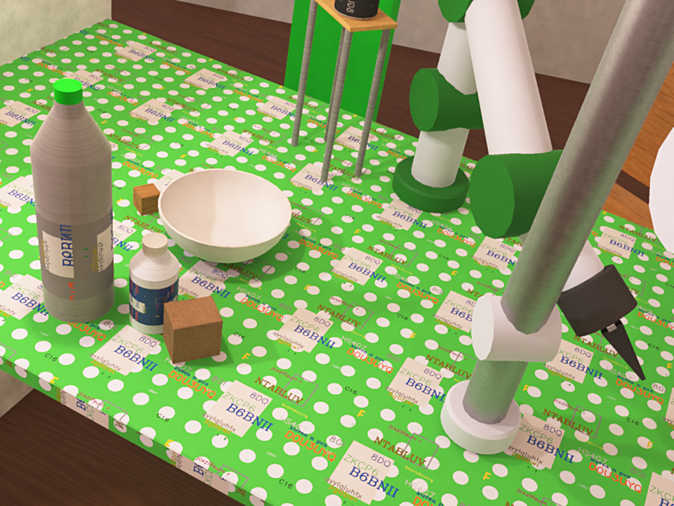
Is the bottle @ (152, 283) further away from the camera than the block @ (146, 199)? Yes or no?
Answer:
no
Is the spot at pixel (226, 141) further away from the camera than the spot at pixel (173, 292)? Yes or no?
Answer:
yes
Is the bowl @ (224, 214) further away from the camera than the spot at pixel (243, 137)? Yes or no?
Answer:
no
